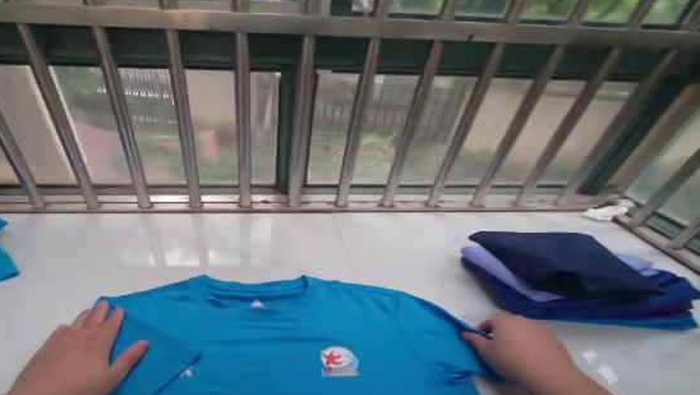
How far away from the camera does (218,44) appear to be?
2.106ft

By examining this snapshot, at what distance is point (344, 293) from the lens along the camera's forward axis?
59.9 cm

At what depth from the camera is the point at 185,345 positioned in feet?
1.494

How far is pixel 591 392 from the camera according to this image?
358mm

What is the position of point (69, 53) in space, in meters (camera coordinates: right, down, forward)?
(-0.430, -0.291, 0.590)

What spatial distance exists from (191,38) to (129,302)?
0.531 metres

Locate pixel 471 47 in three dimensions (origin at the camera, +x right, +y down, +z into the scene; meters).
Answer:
(0.182, -0.304, 0.704)

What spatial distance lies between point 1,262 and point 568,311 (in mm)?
850

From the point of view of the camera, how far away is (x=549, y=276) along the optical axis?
1.832ft

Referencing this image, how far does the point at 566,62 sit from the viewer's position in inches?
30.04

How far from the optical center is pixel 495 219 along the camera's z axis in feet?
3.013

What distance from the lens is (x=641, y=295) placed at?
590 mm

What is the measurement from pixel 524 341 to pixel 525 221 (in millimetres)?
537

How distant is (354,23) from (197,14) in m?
0.221

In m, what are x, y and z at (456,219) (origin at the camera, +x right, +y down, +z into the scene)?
(0.220, 0.069, 0.890)

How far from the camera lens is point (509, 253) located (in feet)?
2.055
